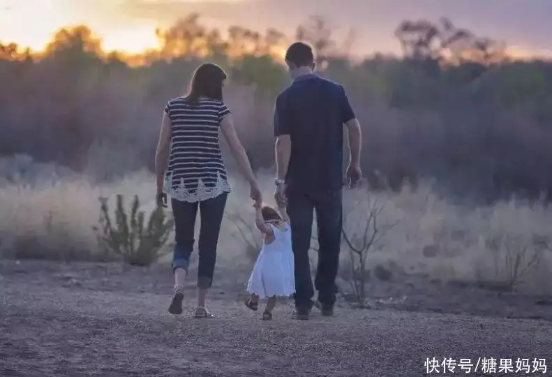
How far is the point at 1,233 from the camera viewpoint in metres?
27.1

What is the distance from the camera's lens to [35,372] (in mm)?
10875

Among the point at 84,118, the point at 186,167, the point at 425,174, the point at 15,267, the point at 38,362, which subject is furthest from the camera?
the point at 84,118

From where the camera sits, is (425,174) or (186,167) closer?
(186,167)

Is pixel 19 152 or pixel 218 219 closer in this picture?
pixel 218 219

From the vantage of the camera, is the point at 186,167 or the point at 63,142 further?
the point at 63,142

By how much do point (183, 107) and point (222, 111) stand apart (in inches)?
11.6

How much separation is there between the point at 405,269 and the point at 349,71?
44422 mm

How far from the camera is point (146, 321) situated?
1402 centimetres

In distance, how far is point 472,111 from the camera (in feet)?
213

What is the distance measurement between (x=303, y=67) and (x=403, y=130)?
46152mm

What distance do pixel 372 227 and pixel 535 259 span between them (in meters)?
6.10

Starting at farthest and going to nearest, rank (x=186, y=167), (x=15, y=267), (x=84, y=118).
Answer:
(x=84, y=118), (x=15, y=267), (x=186, y=167)

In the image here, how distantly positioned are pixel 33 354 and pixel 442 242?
63.4 feet

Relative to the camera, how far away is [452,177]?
5497 cm

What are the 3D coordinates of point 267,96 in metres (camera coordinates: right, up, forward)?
(-0.26, 2.83, 62.28)

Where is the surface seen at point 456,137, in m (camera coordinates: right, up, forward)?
(5.45, 1.53, 60.97)

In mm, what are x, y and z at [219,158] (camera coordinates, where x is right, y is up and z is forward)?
(-417, 224, 14922)

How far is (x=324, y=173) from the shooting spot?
49.7 feet

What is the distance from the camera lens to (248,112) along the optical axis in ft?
189

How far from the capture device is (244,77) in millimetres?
69125

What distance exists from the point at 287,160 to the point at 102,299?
3105 millimetres

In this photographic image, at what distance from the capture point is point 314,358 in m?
11.9
